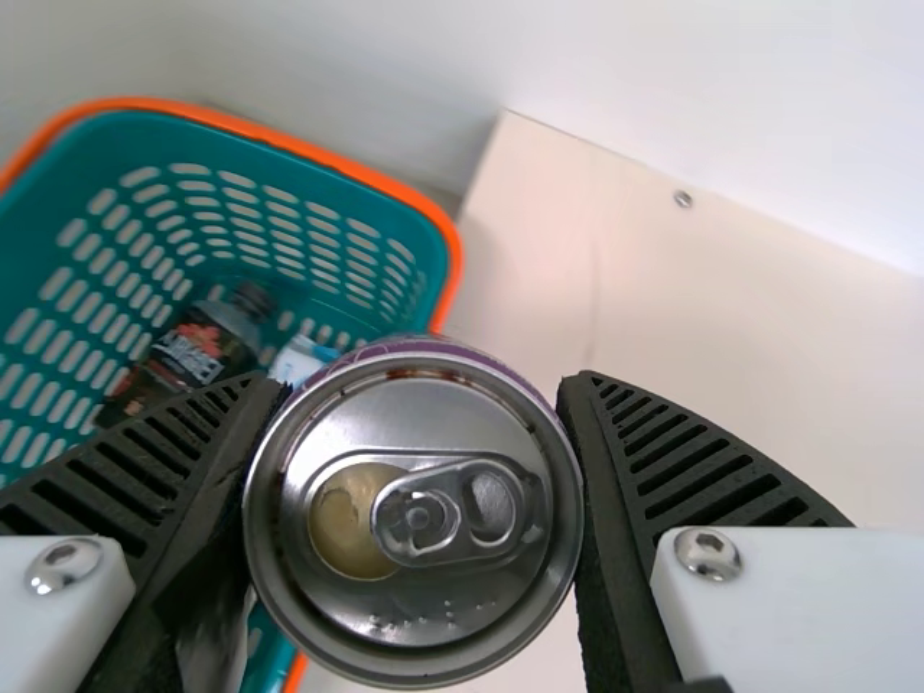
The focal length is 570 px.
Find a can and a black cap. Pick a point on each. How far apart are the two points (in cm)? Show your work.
Can: pixel (415, 498), depth ≈ 9.3 cm
Black cap: pixel (251, 296), depth ≈ 47.5 cm
Offset in the image plane ≈ 18.1 cm
Depth offset = 47.5 - 9.3 = 38.2 cm
Distance = sqrt(offset in the image plane^2 + depth offset^2) = sqrt(18.1^2 + 38.2^2) = 42.3 cm
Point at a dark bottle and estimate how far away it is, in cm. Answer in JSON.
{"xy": [210, 345], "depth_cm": 44.2}
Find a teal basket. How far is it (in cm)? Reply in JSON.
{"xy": [146, 210], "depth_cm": 42.3}
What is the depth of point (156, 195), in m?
0.424
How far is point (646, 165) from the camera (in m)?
0.479
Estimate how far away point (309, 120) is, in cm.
55.6
